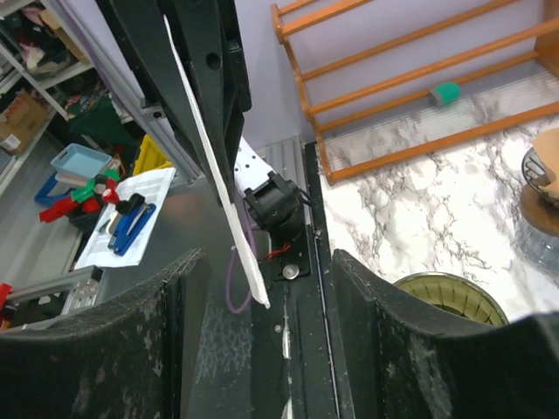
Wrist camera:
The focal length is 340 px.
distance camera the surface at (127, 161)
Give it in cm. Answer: approx. 252.4 centimeters
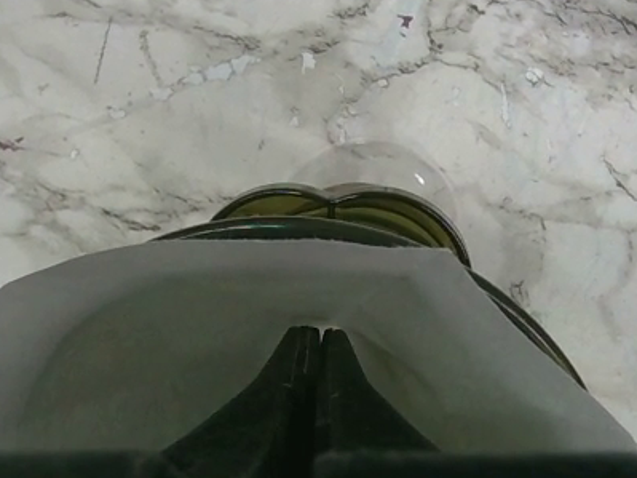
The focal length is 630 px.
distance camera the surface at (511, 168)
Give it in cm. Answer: approx. 28.8 centimeters
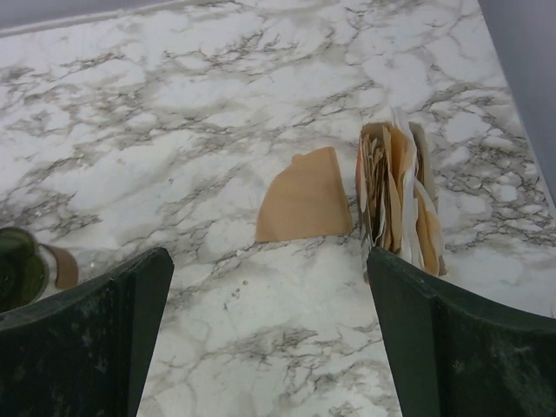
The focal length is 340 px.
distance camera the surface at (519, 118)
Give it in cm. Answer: approx. 43.4 centimeters
